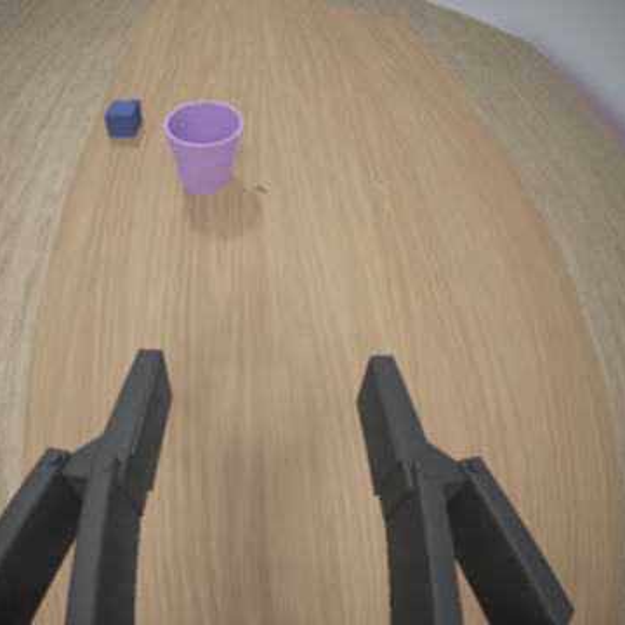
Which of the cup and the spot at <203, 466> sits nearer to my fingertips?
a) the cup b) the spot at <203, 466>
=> b)
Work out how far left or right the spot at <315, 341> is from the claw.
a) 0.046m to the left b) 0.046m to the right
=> b)
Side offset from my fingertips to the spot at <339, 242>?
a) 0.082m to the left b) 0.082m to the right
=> b)
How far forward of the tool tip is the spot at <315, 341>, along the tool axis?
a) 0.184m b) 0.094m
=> a)
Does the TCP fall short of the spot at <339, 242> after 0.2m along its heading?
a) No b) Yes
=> b)
